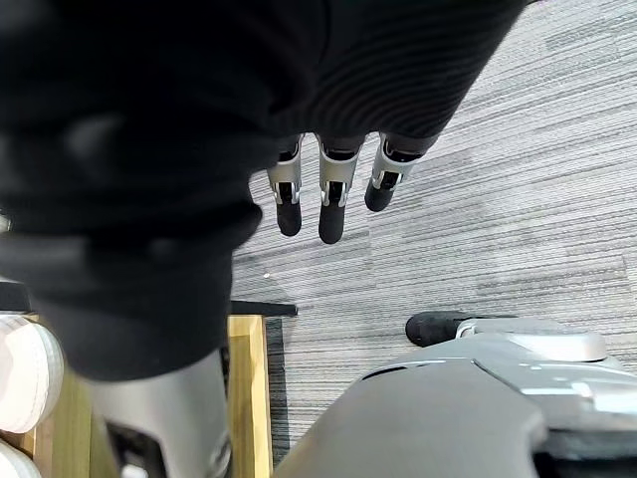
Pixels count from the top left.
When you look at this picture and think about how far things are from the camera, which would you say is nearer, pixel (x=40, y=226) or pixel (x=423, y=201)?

Pixel (x=40, y=226).

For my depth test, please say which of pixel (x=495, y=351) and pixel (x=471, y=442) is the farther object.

Pixel (x=495, y=351).

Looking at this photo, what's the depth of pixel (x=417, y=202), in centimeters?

About 58.2 cm.

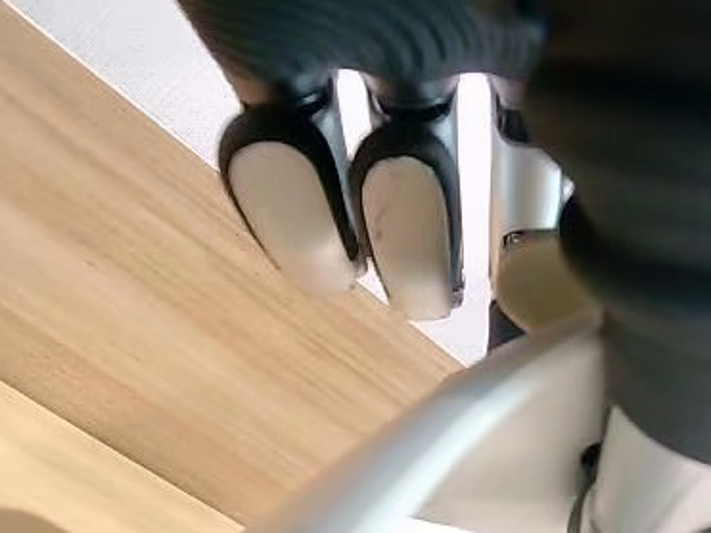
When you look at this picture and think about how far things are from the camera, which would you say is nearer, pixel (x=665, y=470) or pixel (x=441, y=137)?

Pixel (x=665, y=470).

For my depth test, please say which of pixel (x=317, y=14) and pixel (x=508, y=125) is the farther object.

Pixel (x=508, y=125).

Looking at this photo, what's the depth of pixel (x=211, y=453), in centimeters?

About 13.3 cm.

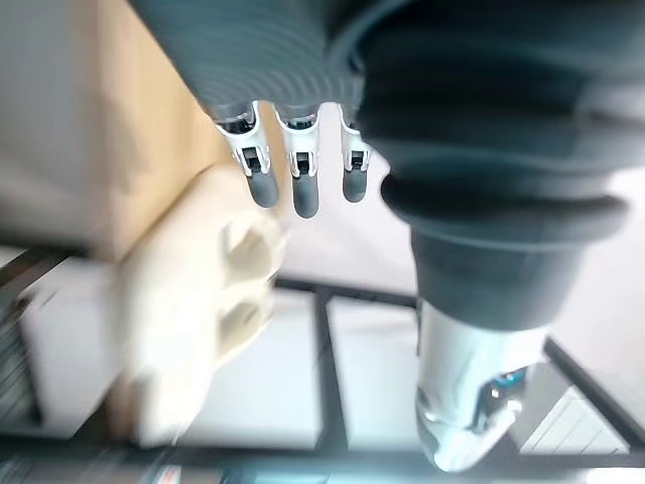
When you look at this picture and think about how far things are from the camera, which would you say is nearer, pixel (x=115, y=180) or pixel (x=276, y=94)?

Pixel (x=276, y=94).

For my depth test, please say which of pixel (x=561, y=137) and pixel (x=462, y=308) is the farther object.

Pixel (x=462, y=308).

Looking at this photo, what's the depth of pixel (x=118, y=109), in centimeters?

About 14.6 cm.

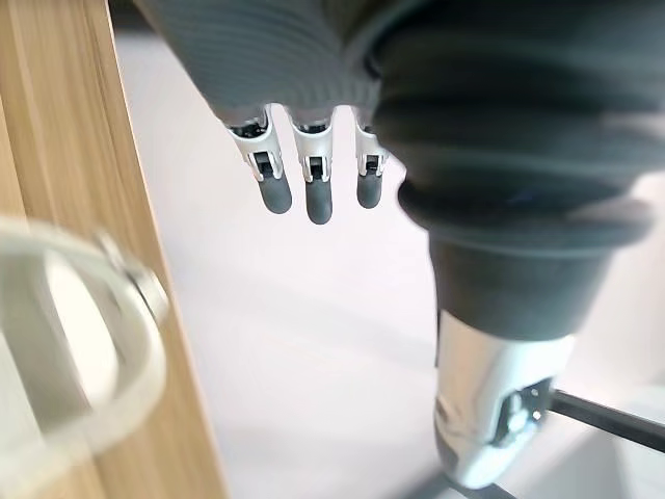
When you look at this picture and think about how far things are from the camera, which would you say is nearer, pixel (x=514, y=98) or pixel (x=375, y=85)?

Pixel (x=514, y=98).

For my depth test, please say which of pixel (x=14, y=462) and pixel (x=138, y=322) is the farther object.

Pixel (x=138, y=322).

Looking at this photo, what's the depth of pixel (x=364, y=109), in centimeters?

About 8.0 cm.

